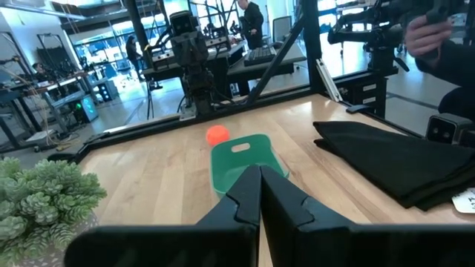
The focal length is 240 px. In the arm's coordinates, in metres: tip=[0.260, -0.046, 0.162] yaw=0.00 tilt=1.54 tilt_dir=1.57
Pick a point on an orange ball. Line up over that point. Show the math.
Orange ball: pixel (218, 132)
Where the gripper would land: below the picture
Error right in the picture ≈ -0.083 m
Error up in the picture ≈ 0.411 m
Picture right, in the arm's axes = (cos(yaw), sin(yaw)) = (cos(0.00), sin(0.00)) = (1.000, 0.000)
Picture up, in the arm's axes = (-sin(yaw), cos(yaw)) = (0.000, 1.000)
Move = error right × picture right + error up × picture up = -0.083 × (1.000, 0.000) + 0.411 × (0.000, 1.000) = (-0.083, 0.411) m
Goal = tip + move = (0.260, -0.046) + (-0.083, 0.411) = (0.177, 0.365) m
Distance to move = √((-0.083)² + 0.411²) = 0.419 m
Already lined up (within 0.02 m)? 0.419 ≥ 0.02, so no
